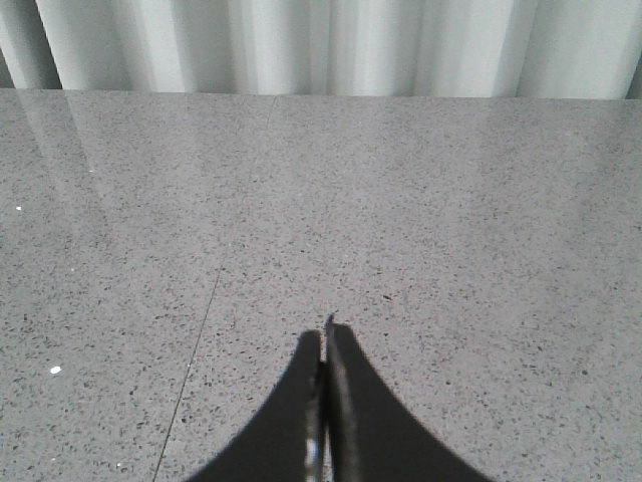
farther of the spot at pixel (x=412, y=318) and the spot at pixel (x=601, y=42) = spot at pixel (x=601, y=42)
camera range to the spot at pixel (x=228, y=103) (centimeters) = 61.2
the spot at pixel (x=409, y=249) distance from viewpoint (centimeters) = 38.5
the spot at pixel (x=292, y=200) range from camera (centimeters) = 44.1
